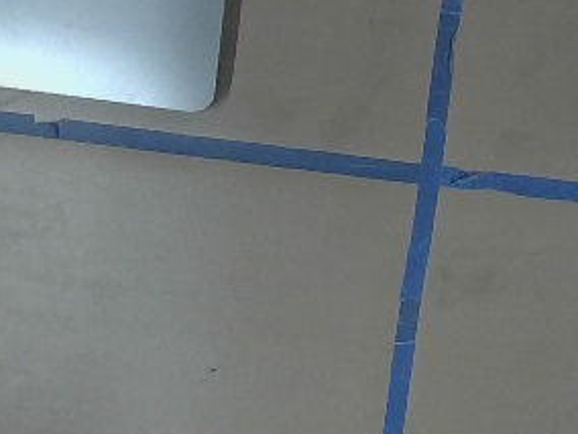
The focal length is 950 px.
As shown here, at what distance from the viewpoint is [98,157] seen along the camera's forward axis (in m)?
0.464

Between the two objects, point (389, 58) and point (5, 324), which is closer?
point (389, 58)

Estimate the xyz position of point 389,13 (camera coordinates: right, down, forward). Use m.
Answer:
(0.048, -0.096, 0.446)

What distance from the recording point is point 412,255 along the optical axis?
462mm

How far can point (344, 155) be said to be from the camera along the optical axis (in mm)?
456

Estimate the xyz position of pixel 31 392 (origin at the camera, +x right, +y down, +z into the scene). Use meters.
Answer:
(-0.128, 0.088, 0.482)

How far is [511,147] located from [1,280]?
0.257m

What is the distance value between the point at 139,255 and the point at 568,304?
0.213m

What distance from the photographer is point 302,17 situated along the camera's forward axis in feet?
1.471

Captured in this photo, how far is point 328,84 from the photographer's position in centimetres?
45.2

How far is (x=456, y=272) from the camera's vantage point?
462 mm

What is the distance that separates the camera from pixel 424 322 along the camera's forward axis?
46.6 cm

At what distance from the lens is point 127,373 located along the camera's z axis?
47.8cm

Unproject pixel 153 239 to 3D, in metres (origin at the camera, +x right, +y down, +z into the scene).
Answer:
(-0.066, 0.011, 0.468)

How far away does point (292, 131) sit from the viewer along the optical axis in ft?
1.497

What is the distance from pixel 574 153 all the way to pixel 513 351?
0.102 metres

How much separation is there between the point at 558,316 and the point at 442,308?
58mm

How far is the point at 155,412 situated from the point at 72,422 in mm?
42

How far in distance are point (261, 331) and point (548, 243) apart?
148 millimetres
